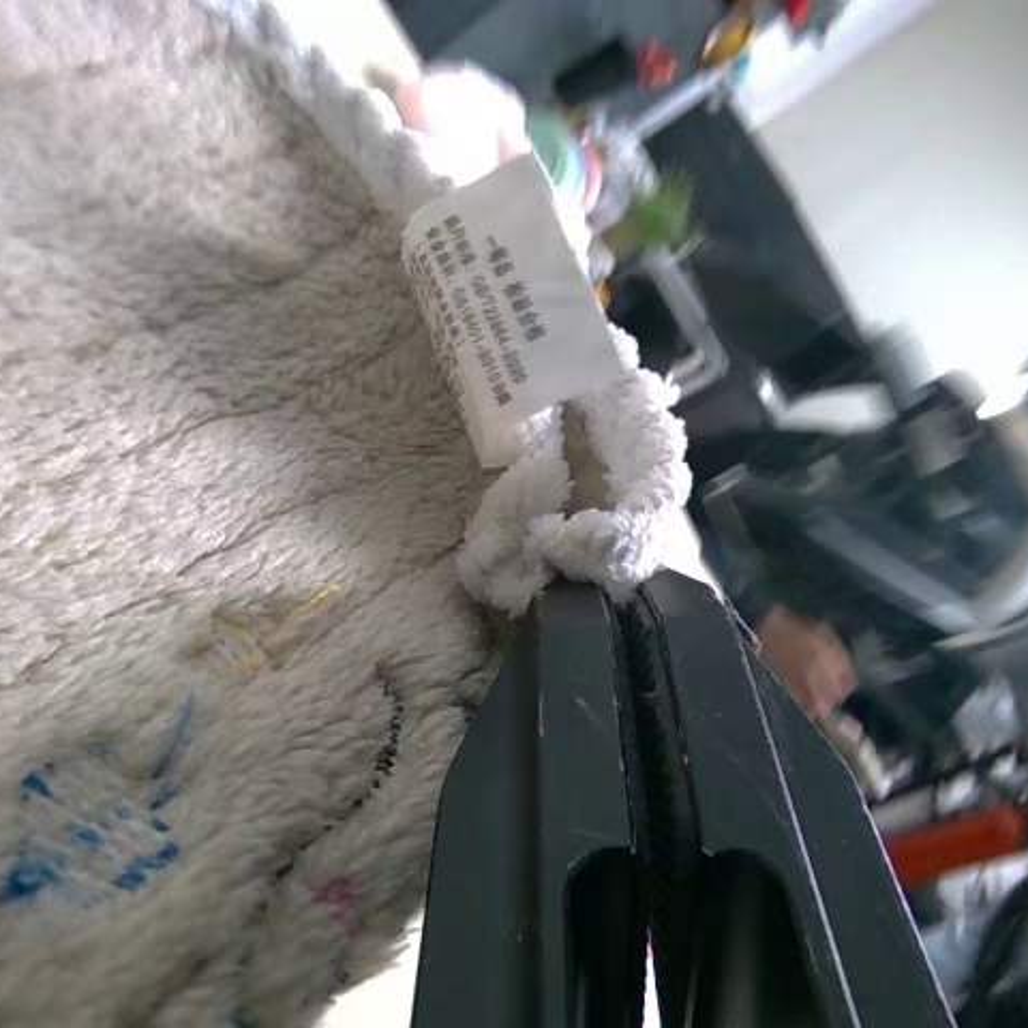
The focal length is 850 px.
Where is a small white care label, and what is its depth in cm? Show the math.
Location: (508, 307)
Edges: (432, 343), (590, 281)
Span in the image = sqrt((590 - 432)**2 + (343 - 281)**2) = 170 px
True span ~ 2.1 cm
Depth = focal length * true span / span in the image = 850 * 2.1 / 170 = 10.5 cm
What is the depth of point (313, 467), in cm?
10.7
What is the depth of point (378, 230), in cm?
12.1
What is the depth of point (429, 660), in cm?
9.2
